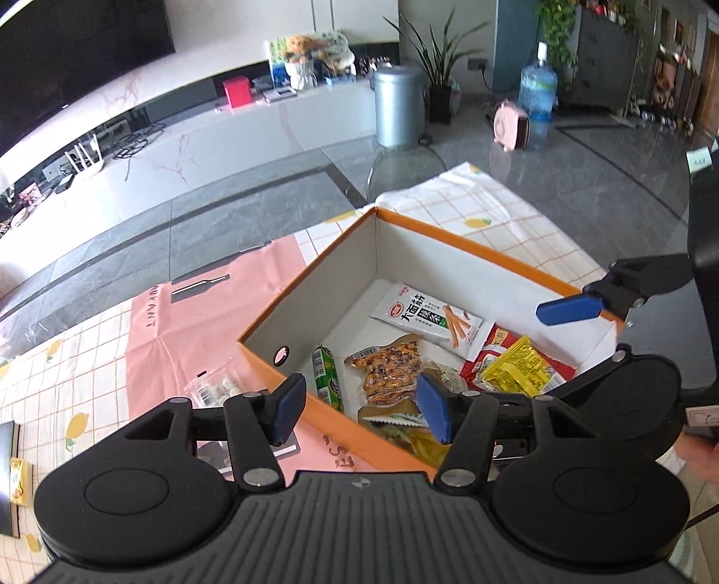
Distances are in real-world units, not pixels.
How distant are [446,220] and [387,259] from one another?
171mm

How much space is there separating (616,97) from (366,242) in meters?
3.370

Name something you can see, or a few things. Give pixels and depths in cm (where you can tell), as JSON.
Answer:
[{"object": "small clear wrapped snack", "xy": [214, 389]}, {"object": "red packet", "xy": [492, 346], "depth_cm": 35.4}, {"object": "white spicy-strip packet", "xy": [427, 317], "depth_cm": 39.9}, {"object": "pink cloth", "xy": [189, 324], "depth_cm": 41.5}, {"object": "yellow packet", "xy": [521, 371], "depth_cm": 30.3}, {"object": "green sausage stick", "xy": [327, 376], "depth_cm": 34.0}]

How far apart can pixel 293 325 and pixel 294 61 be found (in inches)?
61.38

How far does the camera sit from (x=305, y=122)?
1.460m

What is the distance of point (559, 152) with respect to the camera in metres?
1.545

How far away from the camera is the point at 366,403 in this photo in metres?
0.329

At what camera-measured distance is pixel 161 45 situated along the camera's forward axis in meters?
0.958

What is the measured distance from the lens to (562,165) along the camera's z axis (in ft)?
4.744

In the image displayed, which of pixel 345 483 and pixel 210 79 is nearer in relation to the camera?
pixel 345 483

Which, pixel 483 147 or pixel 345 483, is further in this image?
pixel 483 147

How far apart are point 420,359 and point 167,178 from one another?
1530mm

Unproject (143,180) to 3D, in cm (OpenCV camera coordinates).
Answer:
(-103.3, -56.9, 127.4)

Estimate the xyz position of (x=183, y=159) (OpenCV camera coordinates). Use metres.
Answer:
(-0.834, -0.661, 1.310)

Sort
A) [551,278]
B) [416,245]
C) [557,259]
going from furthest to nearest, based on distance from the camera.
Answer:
[557,259]
[416,245]
[551,278]

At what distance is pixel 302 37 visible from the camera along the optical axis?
1261mm

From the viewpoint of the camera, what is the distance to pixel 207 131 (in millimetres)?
1280

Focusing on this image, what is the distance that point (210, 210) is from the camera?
1317 millimetres
